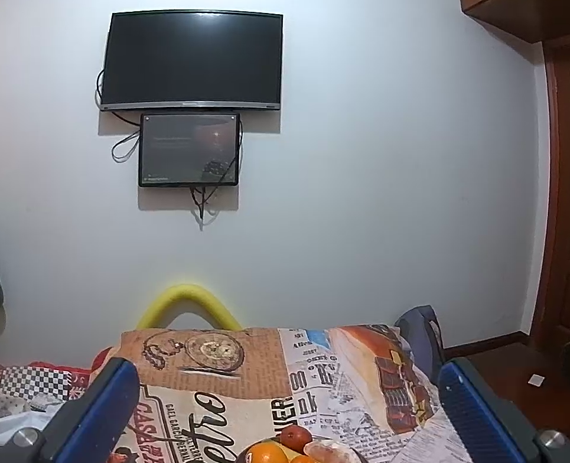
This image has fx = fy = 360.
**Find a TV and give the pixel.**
x=192, y=61

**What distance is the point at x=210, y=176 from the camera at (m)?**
about 1.39 metres

